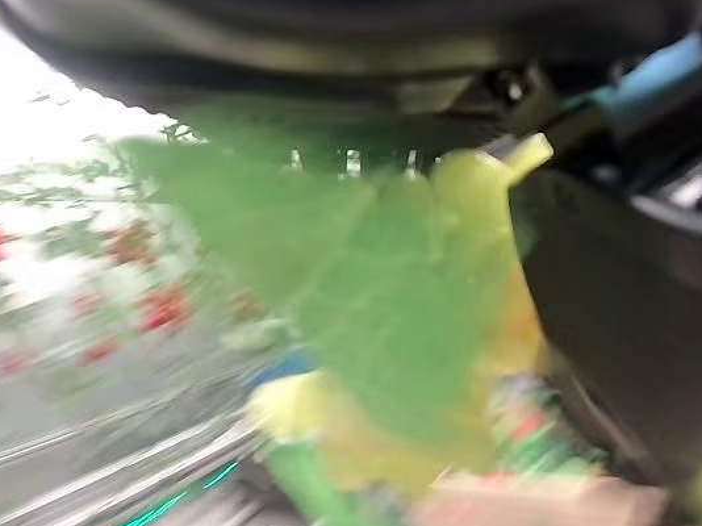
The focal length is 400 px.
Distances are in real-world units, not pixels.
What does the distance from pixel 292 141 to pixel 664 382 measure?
3.09 inches

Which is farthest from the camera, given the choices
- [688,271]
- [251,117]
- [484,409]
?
[484,409]

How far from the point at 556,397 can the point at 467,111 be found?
0.242ft

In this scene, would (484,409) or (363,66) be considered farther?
(484,409)

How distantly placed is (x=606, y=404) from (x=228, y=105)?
0.298 feet

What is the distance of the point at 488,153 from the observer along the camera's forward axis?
0.083m

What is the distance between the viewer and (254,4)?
0.044m

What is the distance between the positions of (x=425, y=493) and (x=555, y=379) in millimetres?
52

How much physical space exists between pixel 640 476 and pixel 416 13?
0.113 m

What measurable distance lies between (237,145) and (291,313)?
3.9cm

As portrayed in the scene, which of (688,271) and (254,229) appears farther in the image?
(254,229)

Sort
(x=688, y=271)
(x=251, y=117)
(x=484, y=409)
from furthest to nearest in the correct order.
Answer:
(x=484, y=409), (x=251, y=117), (x=688, y=271)

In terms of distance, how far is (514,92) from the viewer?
57mm

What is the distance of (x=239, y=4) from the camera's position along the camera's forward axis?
0.145 feet

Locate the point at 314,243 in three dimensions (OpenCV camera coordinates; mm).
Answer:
(-8, -4, 88)

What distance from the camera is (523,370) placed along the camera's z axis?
0.100 m

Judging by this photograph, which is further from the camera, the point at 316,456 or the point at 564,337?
the point at 316,456

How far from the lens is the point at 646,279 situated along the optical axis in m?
0.054

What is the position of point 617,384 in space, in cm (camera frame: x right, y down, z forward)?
(4.9, 2.2, 7.4)

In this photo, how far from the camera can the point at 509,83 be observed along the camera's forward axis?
0.057 m

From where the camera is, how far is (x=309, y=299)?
0.313 ft

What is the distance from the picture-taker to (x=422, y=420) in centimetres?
11.0

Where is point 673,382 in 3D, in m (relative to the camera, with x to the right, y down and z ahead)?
(0.052, 0.019, 0.065)
